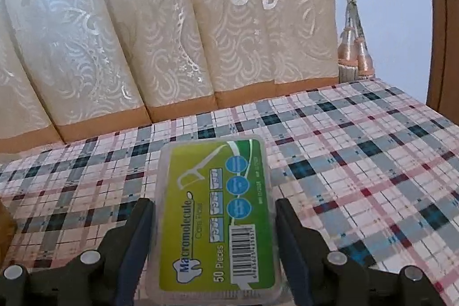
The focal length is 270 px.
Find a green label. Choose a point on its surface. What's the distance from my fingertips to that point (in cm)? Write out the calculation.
Where the fingertips would meet: pixel (213, 209), depth: about 12.9 cm
Green label: pixel (217, 234), depth: about 10.0 cm
Ahead = object depth - fingertip depth = 10.0 - 12.9 = -2.9 cm
Right of the fingertips: about 0.1 cm
Down from the fingertips: about 0.2 cm
Total distance = sqrt(ahead^2 + right^2 + down^2) = sqrt((-2.9)^2 + 0.1^2 + 0.2^2) = 2.9 cm
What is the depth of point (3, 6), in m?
0.267
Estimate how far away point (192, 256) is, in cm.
9.5
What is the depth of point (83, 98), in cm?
35.3
